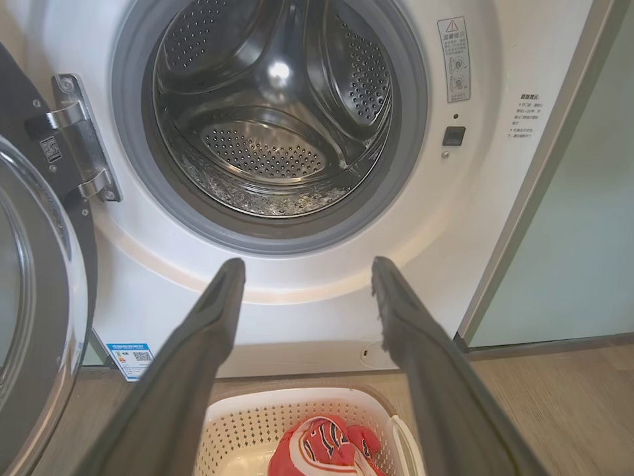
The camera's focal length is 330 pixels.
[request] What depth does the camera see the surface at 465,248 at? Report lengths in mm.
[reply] Roughly 456 mm.
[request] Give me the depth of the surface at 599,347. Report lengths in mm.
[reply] Roughly 740 mm.
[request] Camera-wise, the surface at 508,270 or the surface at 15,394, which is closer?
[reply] The surface at 15,394.
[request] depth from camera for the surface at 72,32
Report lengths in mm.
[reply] Roughly 283 mm.
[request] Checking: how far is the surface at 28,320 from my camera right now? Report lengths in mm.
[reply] Roughly 272 mm.
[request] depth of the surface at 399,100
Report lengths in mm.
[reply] Roughly 341 mm.
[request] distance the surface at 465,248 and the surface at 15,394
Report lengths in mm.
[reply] Roughly 500 mm.
